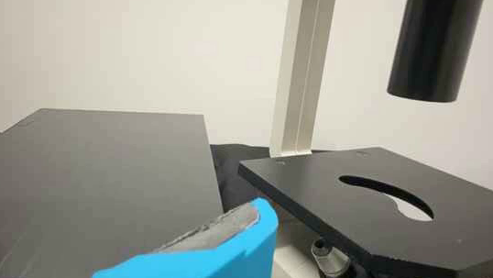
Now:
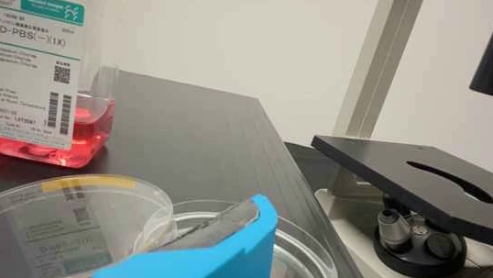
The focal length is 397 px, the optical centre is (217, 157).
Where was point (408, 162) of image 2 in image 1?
[341, 178]
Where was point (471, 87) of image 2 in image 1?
[389, 91]
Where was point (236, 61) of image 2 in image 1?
[190, 70]
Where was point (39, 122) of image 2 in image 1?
out of view
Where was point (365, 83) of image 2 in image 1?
[290, 92]
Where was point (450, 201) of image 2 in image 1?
[376, 229]
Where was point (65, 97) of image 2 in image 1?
out of view
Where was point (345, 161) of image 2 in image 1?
[269, 190]
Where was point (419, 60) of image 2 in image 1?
[376, 41]
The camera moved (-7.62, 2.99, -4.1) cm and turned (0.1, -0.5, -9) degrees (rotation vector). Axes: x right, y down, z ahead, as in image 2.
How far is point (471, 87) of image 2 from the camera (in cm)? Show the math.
Same point in image 1: (389, 91)
Lens distortion: small
With the camera's turn undone = (389, 91) rotated by (-0.1, 0.5, 9) degrees = (401, 120)
Disparity in x = 401 - 471 = -70 px
Pixels from centre = 401 - 217 = 184 px
Depth = (focal length * move right - pixels from centre * move ahead) / disparity = (397 * (-7.62) - 184 * (-4.1)) / (-70) = (-3025.14 - (-754.4)) / (-70) = -2270.74 / (-70) = 32.4 cm
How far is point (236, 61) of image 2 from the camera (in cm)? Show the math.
Same point in image 1: (190, 70)
Lens distortion: small
With the camera's turn undone = (190, 70) rotated by (-0.1, 0.5, 9) degrees = (207, 68)
Disparity in x = 207 - 236 = -29 px
Pixels from centre = 207 - 217 = -10 px
Depth = (focal length * move right - pixels from centre * move ahead) / disparity = (397 * (-7.62) - (-10) * (-4.1)) / (-29) = (-3025.14 - 41) / (-29) = -3066.14 / (-29) = 105.7 cm
